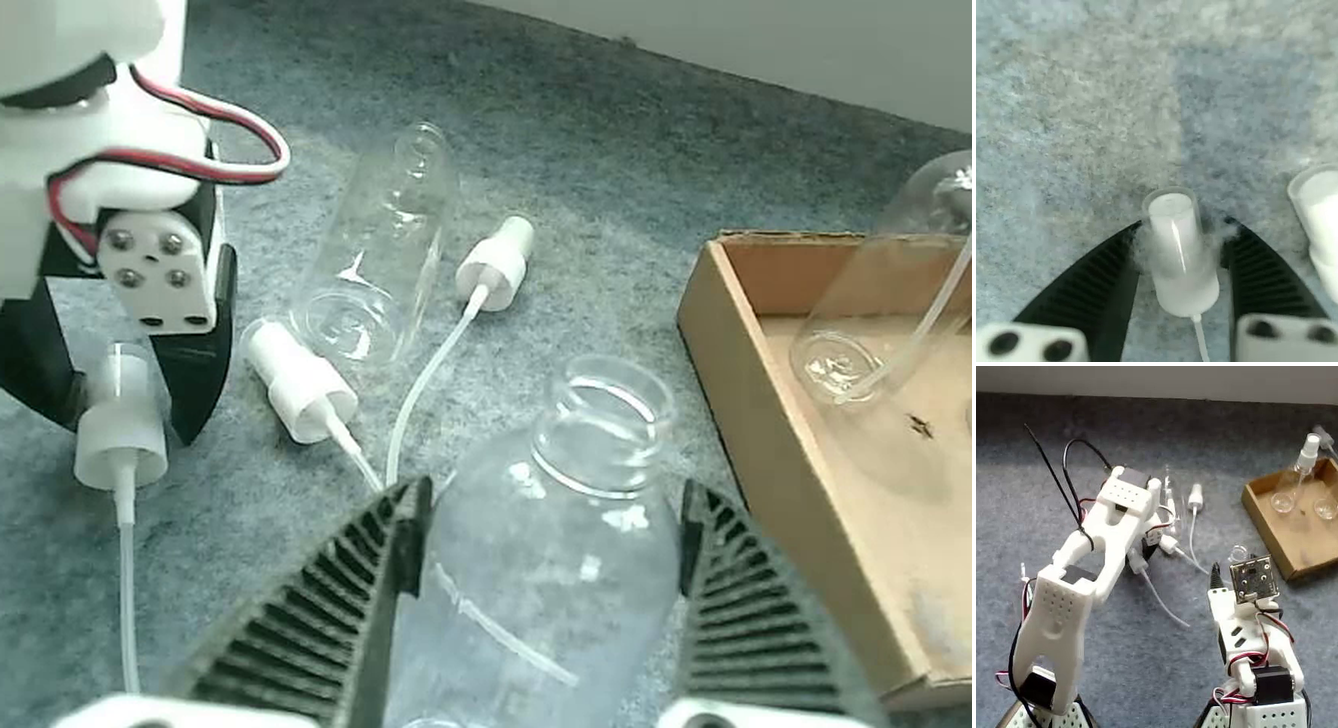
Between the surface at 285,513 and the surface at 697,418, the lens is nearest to the surface at 285,513.
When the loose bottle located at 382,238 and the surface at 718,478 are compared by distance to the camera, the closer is the surface at 718,478.
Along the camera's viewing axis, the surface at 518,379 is 0.259 m out.
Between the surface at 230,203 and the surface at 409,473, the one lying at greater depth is the surface at 230,203.
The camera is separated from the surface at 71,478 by 0.215 m.
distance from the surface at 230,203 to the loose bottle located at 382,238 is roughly 0.063 m
